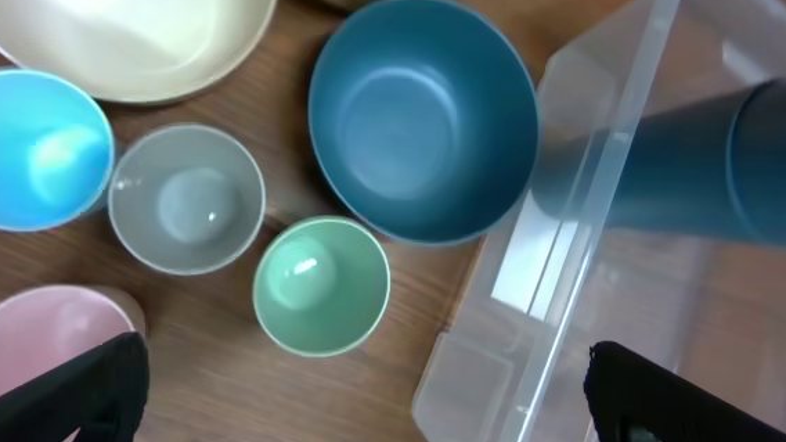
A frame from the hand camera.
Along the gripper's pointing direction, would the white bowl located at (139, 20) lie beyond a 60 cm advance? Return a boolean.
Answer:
False
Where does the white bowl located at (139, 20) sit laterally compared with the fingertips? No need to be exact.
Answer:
Left 16 cm.
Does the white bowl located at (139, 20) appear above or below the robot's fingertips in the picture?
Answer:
Above.
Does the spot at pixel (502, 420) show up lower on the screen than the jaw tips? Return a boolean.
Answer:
True.
